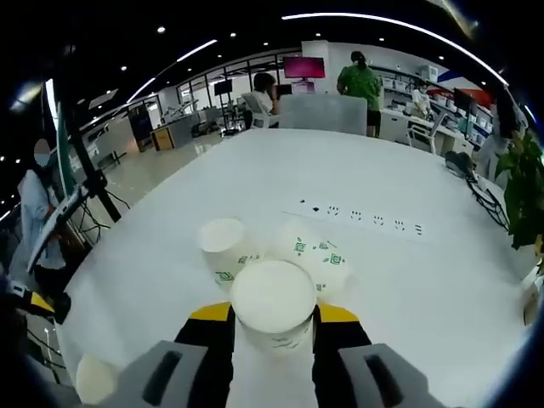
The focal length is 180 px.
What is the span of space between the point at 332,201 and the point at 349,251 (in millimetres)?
122

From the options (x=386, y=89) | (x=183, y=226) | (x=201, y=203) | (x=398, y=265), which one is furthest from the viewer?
(x=386, y=89)

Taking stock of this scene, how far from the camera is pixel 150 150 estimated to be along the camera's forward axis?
4.355m

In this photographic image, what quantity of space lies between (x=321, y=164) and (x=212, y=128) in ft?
16.054

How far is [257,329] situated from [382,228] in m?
0.272

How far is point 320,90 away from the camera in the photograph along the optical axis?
10.539 ft

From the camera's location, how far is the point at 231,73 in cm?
386.5

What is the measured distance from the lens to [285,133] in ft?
2.509

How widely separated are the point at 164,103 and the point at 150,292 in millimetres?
6434

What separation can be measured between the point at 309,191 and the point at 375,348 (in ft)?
1.114

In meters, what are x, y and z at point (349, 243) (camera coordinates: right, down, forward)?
(0.116, 0.039, 0.252)

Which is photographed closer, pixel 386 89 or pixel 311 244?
pixel 311 244

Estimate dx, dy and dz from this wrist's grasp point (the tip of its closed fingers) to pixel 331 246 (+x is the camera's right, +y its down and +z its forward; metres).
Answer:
(0.051, -0.024, 0.055)

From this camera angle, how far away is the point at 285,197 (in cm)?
36.0

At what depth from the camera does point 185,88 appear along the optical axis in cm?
414.1

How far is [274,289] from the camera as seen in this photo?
101 millimetres

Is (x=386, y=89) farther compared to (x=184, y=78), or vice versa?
(x=184, y=78)

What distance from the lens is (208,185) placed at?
0.443 metres

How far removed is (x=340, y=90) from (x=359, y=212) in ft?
6.588

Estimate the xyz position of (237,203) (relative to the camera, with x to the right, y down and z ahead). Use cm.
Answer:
(-7.4, -3.0, 36.4)

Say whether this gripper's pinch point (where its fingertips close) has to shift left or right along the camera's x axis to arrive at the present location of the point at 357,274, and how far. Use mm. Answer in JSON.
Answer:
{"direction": "right", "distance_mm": 100}

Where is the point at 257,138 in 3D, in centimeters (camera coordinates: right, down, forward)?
(-7.2, -35.1, 73.6)

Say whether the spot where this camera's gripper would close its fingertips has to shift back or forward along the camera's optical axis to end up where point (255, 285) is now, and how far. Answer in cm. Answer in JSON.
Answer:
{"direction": "back", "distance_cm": 2.5}

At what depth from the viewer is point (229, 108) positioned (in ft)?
13.102

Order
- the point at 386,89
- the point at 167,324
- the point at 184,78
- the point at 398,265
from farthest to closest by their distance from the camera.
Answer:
the point at 184,78 → the point at 386,89 → the point at 398,265 → the point at 167,324

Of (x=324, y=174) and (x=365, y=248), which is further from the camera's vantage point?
(x=324, y=174)

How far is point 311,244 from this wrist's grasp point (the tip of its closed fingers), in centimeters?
6.5
